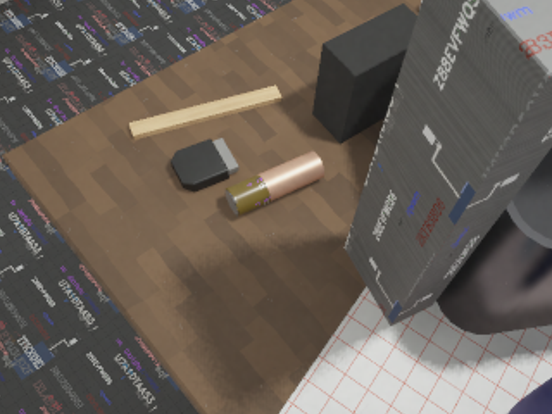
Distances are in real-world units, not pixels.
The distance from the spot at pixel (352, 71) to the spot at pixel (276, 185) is 9 cm.
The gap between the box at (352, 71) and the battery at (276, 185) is 3 cm.
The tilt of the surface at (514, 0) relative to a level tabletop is 0 deg.
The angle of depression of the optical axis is 60 deg.
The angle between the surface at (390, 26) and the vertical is 90 deg.
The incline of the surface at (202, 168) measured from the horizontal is 1 deg.
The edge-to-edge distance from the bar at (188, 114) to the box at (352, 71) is 3 cm.
